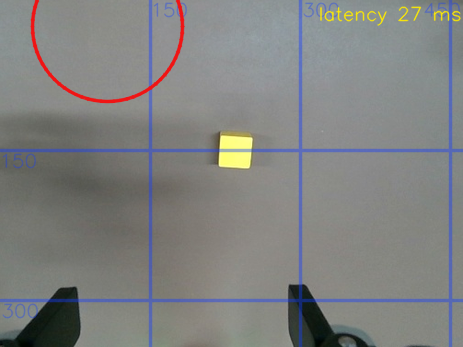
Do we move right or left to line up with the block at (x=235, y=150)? right
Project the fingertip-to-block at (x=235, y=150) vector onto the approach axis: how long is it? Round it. 15 inches
